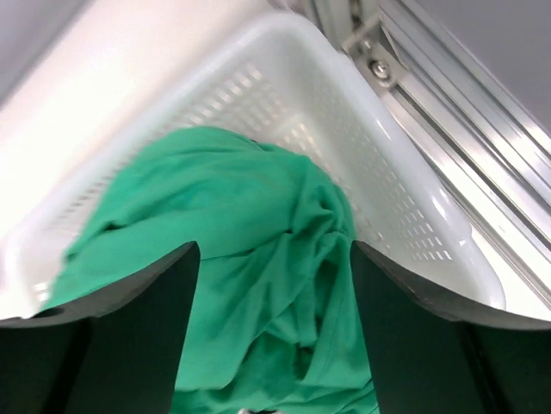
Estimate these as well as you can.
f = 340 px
| sensor-to-green garment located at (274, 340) distance (cm) | 21.5 |
| the white basket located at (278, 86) distance to camera (cm) | 29.5 |
| lateral correction for the white basket (cm) | 0.3 right |
